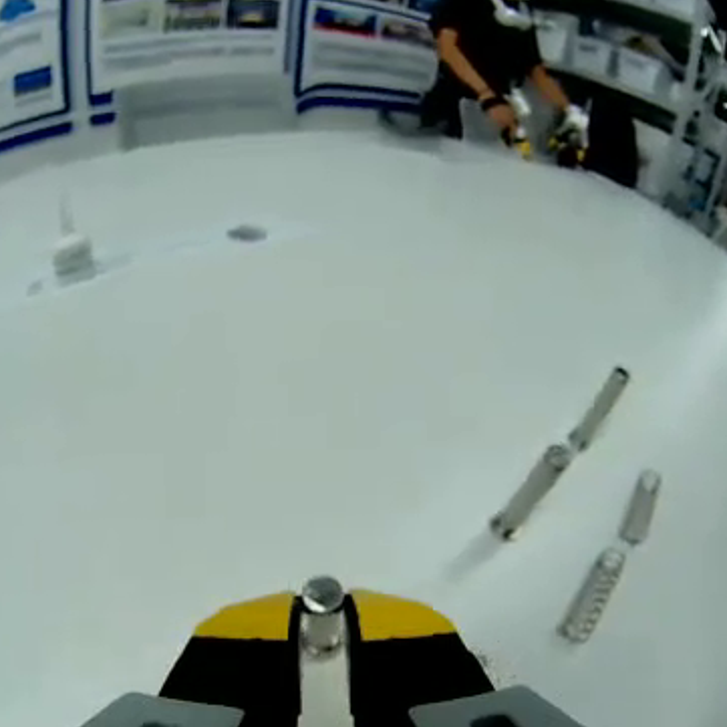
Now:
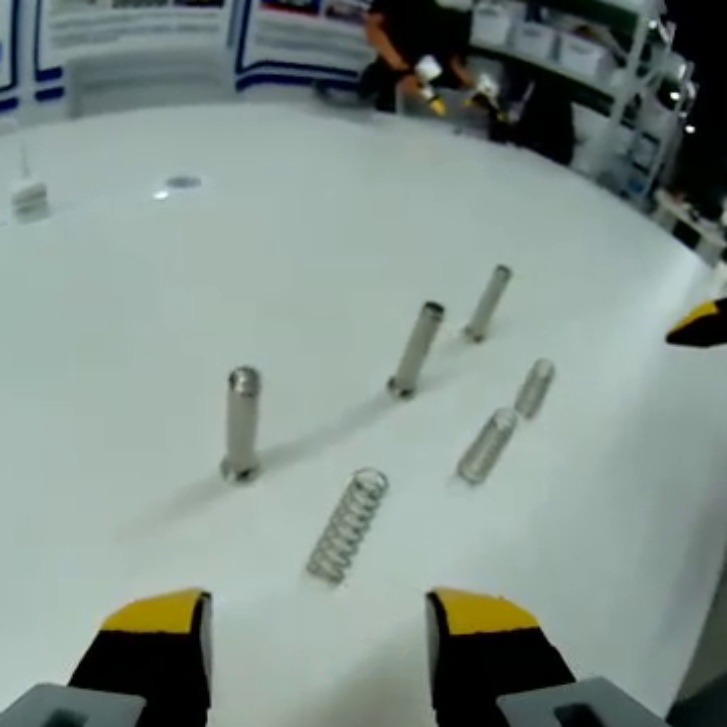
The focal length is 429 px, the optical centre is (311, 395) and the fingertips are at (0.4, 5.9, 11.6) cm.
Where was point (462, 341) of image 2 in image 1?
[568, 452]
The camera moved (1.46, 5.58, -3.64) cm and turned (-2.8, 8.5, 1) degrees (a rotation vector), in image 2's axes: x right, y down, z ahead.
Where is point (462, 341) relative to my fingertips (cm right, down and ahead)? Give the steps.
Match in image 1: (568, 452)
Lens distortion: too large to triangulate
Depth ≈ 28.6 cm
Right of the camera ≈ 10.6 cm
Down from the camera ≈ -3.8 cm
Offset = (right, down, depth) − fingertips = (10.6, -3.8, 28.6) − (0.4, 5.9, 11.6) = (10.2, -9.7, 17.0) cm
Between the fingers? no
